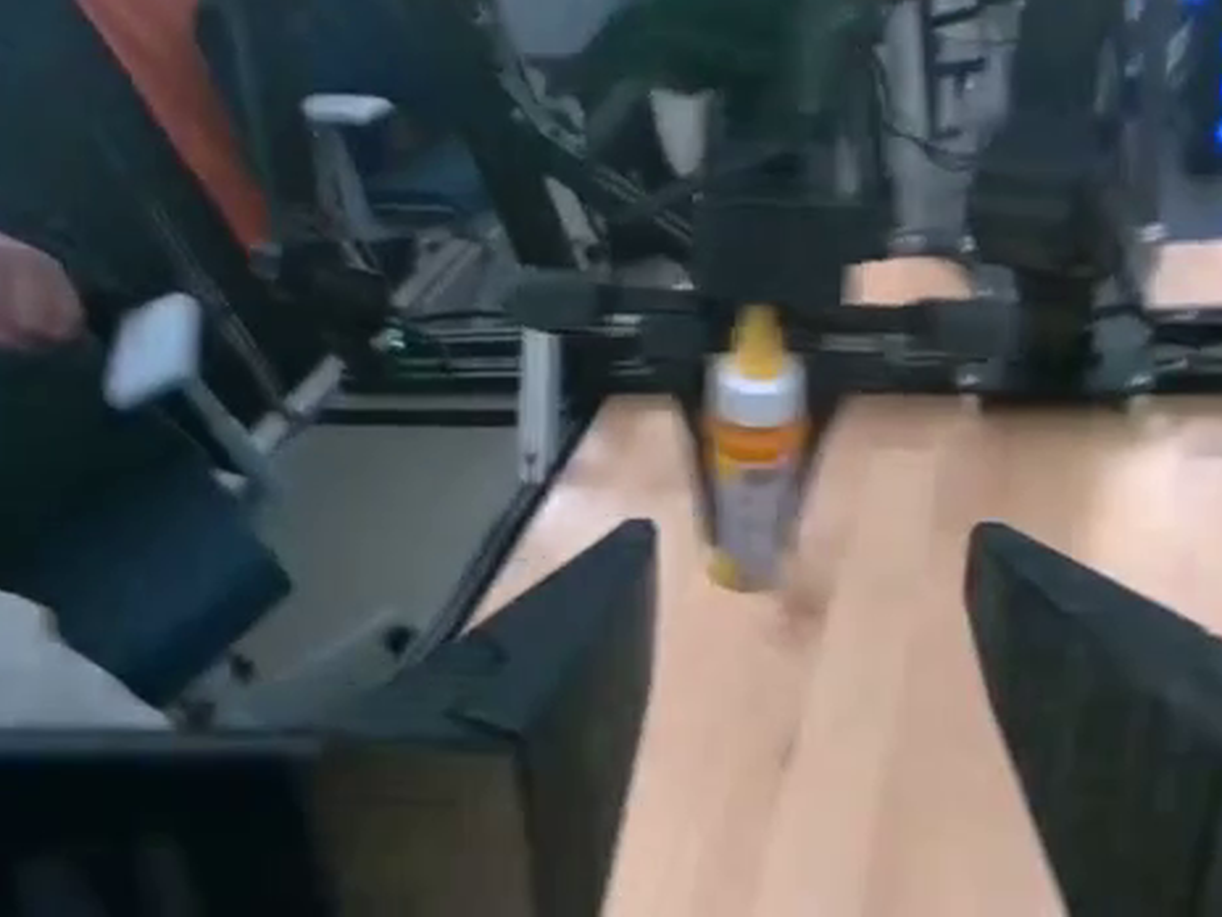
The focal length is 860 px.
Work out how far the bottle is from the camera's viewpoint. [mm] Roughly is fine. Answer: 311 mm
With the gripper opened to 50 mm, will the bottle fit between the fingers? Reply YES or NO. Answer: YES
